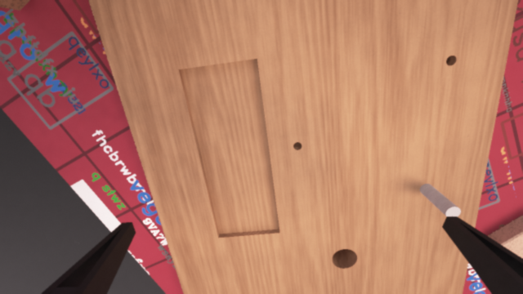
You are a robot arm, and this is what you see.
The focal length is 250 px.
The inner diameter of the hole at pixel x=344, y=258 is 0.015 metres.
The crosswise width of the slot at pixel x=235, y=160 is 0.038 metres.
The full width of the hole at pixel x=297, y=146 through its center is 0.004 metres.
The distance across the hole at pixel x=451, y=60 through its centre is 0.004 metres.
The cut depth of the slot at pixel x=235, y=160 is 0.004 metres.
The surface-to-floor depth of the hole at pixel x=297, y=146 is 0.004 metres.
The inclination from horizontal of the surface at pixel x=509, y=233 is 89°.
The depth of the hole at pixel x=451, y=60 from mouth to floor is 0.005 metres.
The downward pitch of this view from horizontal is 70°.
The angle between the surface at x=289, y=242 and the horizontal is 0°.
